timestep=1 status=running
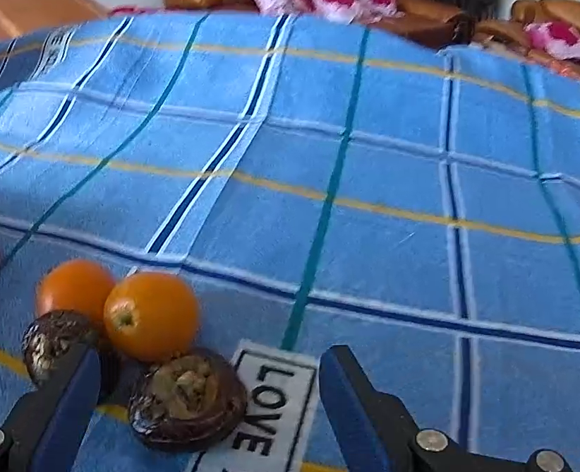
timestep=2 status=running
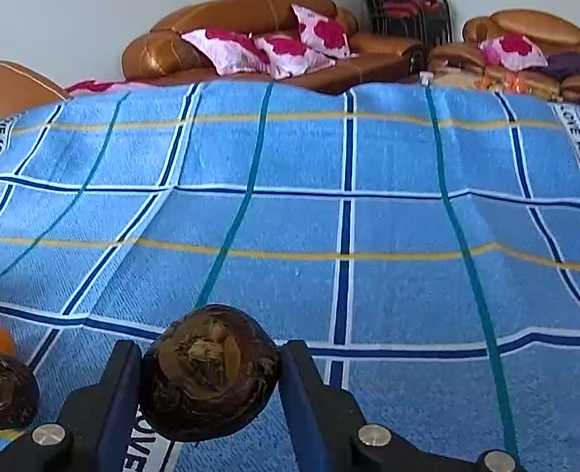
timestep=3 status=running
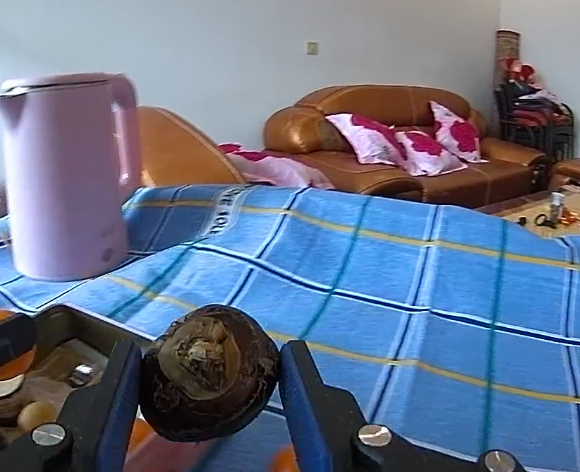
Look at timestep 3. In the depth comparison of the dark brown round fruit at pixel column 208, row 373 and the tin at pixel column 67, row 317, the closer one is the dark brown round fruit.
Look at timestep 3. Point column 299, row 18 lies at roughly 2.55 meters from the camera.
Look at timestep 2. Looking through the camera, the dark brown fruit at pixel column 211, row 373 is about 0.11 meters away.
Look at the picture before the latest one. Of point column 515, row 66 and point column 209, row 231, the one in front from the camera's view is point column 209, row 231.
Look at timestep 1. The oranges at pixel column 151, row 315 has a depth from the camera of 0.14 meters.
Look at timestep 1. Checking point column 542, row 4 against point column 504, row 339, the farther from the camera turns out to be point column 542, row 4.
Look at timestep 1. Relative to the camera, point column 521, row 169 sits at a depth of 0.30 meters.
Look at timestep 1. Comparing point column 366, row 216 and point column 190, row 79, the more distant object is point column 190, row 79.
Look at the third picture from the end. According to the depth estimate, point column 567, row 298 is 0.20 meters from the camera.
